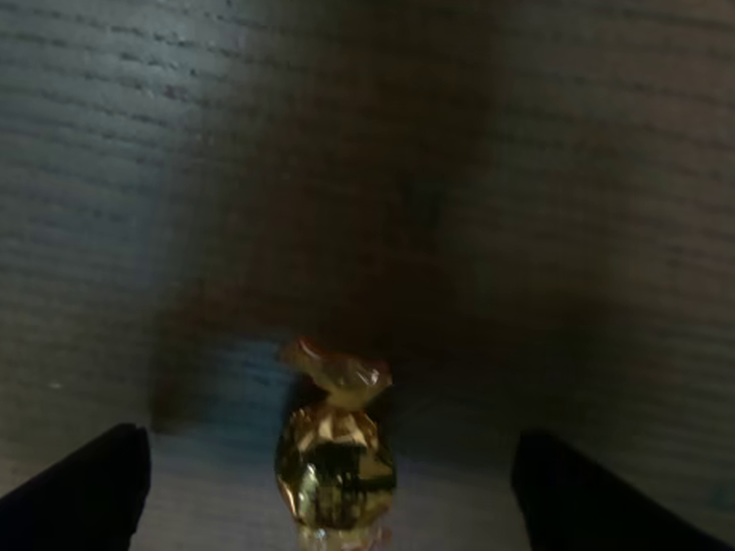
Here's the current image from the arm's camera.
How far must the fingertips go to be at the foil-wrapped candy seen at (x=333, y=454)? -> approx 0.3 inches
